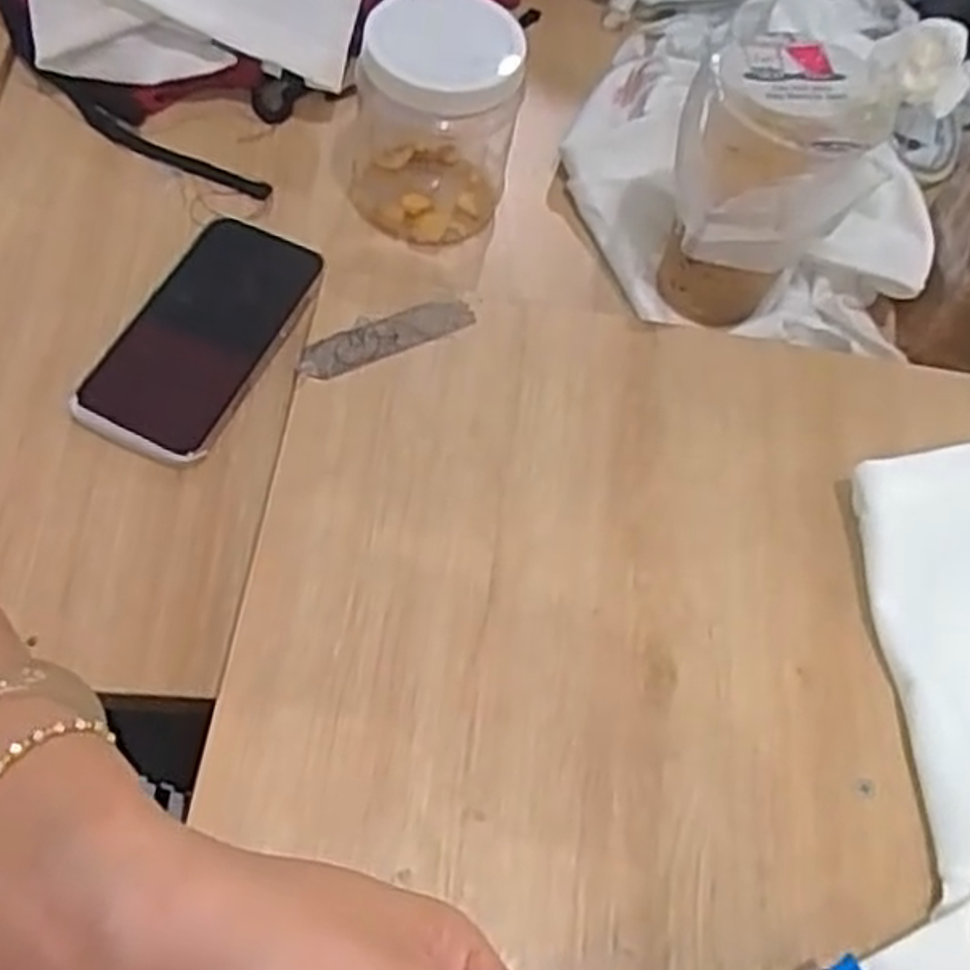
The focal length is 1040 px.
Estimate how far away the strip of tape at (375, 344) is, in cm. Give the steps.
Opposite edges: (298, 370), (470, 306)
True size parallel to the image plane ≈ 9.9 cm
Apparent size = √((470 - 298)² + (370 - 306)²) = 184 px
Depth = focal length · true size / apparent size = 1040 · 9.9 / 184 = 56.0 cm
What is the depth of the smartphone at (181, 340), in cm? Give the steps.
Opposite edges: (271, 233), (123, 445)
True size parallel to the image plane ≈ 14.7 cm
Apparent size = √((271 - 123)² + (445 - 233)²) = 259 px
Depth = focal length · true size / apparent size = 1040 · 14.7 / 259 = 59.0 cm
